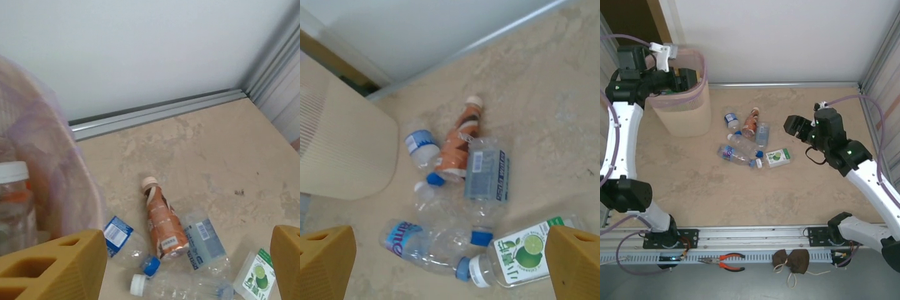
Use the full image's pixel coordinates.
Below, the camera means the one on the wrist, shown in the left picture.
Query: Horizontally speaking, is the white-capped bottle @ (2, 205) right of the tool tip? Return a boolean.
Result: false
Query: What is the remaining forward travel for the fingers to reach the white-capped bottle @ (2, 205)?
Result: 0.116 m
